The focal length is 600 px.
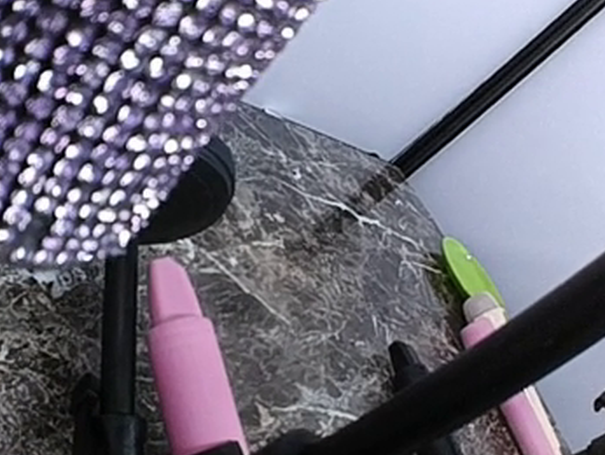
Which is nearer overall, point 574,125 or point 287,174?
point 287,174

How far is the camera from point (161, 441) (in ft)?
0.905

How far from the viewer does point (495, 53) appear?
0.889m

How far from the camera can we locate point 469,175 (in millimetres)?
982

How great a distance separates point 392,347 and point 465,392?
43.8 centimetres

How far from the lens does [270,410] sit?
0.355m

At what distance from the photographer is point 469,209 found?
3.198 ft

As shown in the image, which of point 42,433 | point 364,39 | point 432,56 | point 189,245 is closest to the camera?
point 42,433

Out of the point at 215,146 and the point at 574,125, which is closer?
the point at 215,146

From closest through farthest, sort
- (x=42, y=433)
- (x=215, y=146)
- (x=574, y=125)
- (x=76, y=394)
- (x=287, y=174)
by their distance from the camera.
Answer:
(x=42, y=433) → (x=76, y=394) → (x=215, y=146) → (x=287, y=174) → (x=574, y=125)

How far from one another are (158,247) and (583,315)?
33.0 cm

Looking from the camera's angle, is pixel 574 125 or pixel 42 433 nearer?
pixel 42 433

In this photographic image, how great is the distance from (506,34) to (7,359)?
837mm

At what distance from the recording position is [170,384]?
0.243m

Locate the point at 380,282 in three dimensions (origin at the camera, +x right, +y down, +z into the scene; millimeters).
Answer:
(80, 56, 609)

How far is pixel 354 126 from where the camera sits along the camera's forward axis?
2.867 ft

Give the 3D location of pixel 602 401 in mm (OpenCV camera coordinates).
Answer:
(170, 93, 298)

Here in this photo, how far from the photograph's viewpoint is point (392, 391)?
48.2 cm

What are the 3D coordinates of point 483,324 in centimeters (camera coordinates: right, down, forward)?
(20.7, 10.7, 65.7)

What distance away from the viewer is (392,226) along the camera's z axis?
2.455ft

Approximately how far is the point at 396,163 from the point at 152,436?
2.672 ft

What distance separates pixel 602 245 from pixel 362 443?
0.878 metres

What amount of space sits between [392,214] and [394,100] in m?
0.193
